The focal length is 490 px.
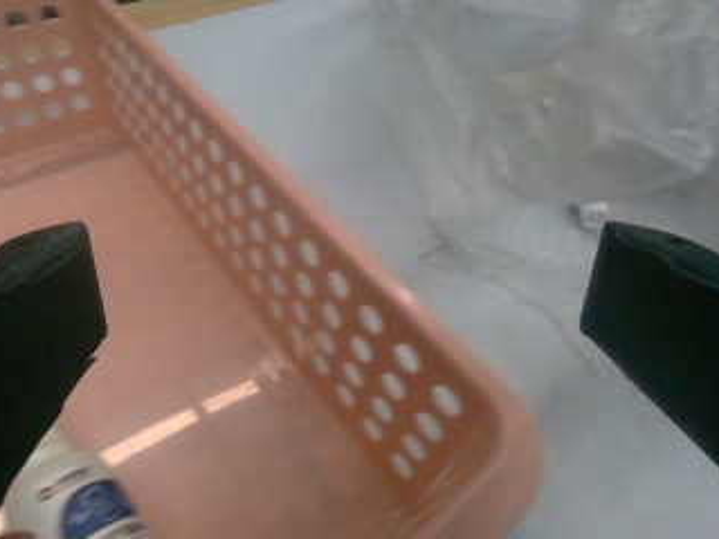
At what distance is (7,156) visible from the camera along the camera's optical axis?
24.8 cm

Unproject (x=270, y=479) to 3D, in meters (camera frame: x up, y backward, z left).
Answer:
(-0.075, -0.172, 0.032)

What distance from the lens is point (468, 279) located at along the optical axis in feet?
0.802

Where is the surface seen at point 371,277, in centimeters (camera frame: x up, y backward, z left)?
(-0.2, -13.3, -0.3)

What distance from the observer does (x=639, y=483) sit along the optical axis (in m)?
0.192

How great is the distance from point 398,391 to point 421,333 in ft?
0.090

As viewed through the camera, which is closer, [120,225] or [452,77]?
[120,225]

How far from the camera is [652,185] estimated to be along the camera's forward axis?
31.1cm

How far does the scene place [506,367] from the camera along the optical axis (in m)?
0.216

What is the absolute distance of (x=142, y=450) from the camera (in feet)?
0.560

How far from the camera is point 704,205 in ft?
1.003

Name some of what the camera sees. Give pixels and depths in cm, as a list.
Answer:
- blue label (73, 499): 13.0 cm

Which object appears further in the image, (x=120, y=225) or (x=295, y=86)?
(x=295, y=86)

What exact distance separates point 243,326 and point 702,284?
17.0cm

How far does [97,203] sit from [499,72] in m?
0.291

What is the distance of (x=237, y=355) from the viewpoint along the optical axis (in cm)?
19.9

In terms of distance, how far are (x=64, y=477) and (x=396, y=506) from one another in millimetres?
107
